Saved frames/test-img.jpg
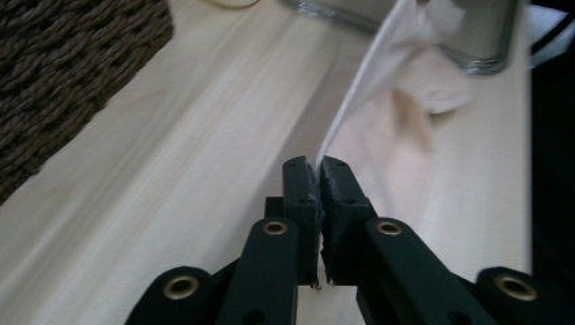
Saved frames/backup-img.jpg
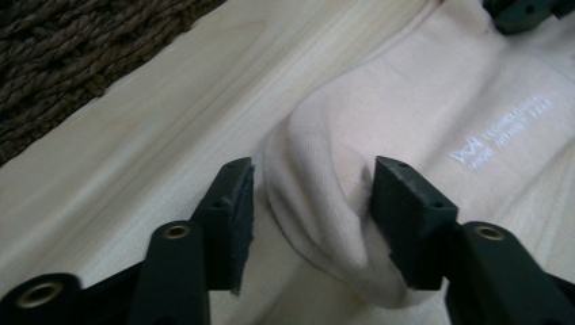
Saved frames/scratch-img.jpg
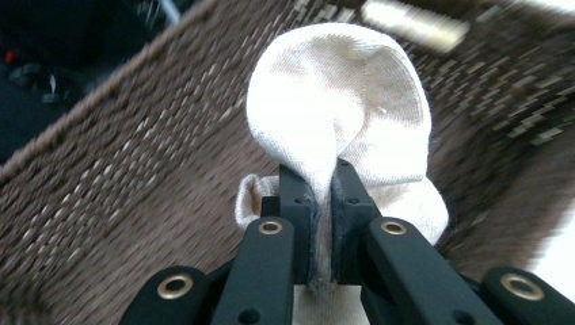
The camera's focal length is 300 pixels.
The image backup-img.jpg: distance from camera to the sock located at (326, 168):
3.6 inches.
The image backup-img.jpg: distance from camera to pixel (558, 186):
4.7 inches.
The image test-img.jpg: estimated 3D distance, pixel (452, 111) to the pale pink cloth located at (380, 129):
2.4 inches.
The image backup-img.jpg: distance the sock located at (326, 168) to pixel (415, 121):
1.8 inches.
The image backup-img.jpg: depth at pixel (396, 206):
3.2 inches.
